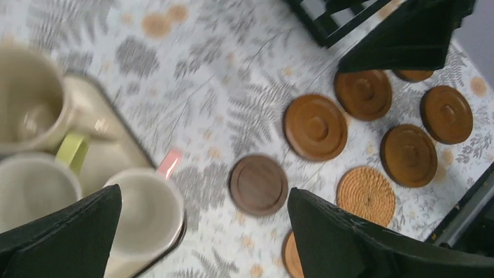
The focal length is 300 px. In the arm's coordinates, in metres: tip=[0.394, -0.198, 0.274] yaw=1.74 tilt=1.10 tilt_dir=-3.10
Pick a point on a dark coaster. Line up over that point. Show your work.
Dark coaster: pixel (259, 178)
Where the gripper would land: (166, 209)
Error right in the picture ≈ 0.143 m
Error up in the picture ≈ 0.050 m
Picture right, in the arm's axes = (cos(yaw), sin(yaw)) = (cos(1.74), sin(1.74)) = (-0.168, 0.986)
Picture up, in the arm's axes = (-sin(yaw), cos(yaw)) = (-0.986, -0.168)
Move = error right × picture right + error up × picture up = 0.143 × (-0.168, 0.986) + 0.050 × (-0.986, -0.168) = (-0.073, 0.133) m
New position = tip + move = (0.394, -0.198) + (-0.073, 0.133) = (0.321, -0.065) m
Length of the move = √((-0.073)² + 0.133²) = 0.152 m
Lined up to begin with (within 0.02 m)? 0.152 ≥ 0.02, so no
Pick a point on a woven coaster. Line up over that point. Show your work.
Woven coaster: pixel (367, 198)
Where the gripper would land: (166, 209)
Error right in the picture ≈ 0.326 m
Error up in the picture ≈ 0.025 m
Picture right, in the arm's axes = (cos(yaw), sin(yaw)) = (cos(1.74), sin(1.74)) = (-0.168, 0.986)
Picture up, in the arm's axes = (-sin(yaw), cos(yaw)) = (-0.986, -0.168)
Move = error right × picture right + error up × picture up = 0.326 × (-0.168, 0.986) + 0.025 × (-0.986, -0.168) = (-0.079, 0.317) m
New position = tip + move = (0.394, -0.198) + (-0.079, 0.317) = (0.315, 0.119) m
Length of the move = √((-0.079)² + 0.317²) = 0.327 m
Lined up to begin with (within 0.02 m)? 0.327 ≥ 0.02, so no
